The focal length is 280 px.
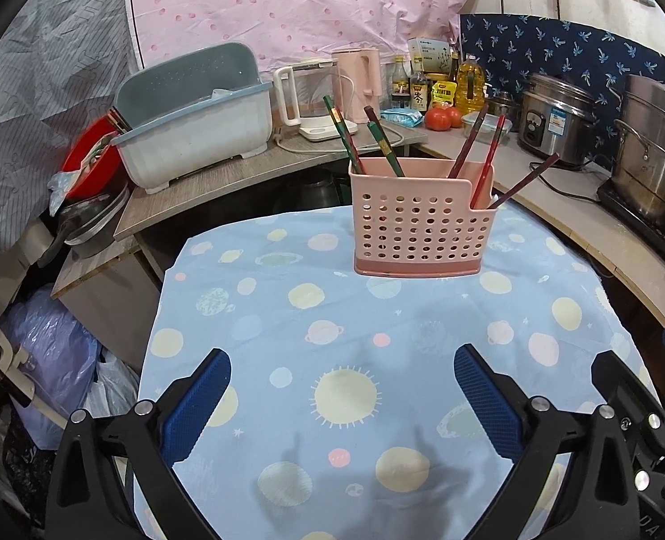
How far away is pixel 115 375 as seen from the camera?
0.658 metres

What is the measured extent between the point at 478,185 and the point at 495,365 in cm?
22.6

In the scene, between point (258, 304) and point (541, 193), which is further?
point (541, 193)

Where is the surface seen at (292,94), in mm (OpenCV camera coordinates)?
(-107, -456, 607)

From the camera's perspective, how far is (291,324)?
0.323 metres

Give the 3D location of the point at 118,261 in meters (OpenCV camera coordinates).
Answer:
(-0.535, -0.019, 0.532)

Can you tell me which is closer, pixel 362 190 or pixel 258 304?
pixel 362 190

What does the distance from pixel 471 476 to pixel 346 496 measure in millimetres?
113

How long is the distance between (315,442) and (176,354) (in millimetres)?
205

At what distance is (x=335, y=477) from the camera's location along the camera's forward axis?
192 mm

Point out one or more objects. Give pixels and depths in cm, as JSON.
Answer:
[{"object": "pink holder", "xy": [422, 228], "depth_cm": 31.2}]

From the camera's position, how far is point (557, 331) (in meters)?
0.259

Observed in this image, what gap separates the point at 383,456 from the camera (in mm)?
202

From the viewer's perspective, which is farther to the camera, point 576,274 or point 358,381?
point 576,274

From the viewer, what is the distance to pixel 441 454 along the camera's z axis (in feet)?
0.636

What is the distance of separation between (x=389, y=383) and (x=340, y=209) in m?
0.337

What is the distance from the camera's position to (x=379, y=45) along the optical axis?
0.767m

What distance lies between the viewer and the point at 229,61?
21.76 inches
